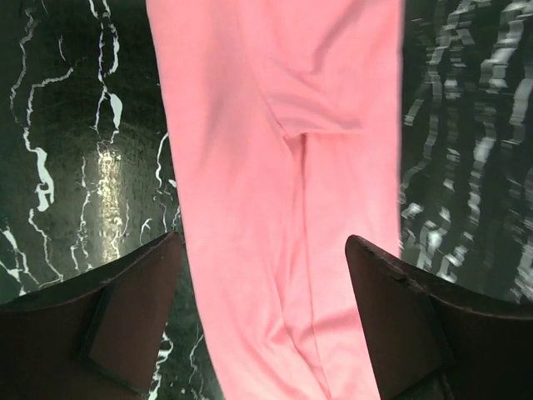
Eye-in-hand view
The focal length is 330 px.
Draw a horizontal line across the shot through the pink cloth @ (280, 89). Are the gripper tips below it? yes
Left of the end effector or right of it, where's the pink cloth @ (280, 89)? right
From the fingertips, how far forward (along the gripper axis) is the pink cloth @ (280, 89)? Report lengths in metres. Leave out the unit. 0.177
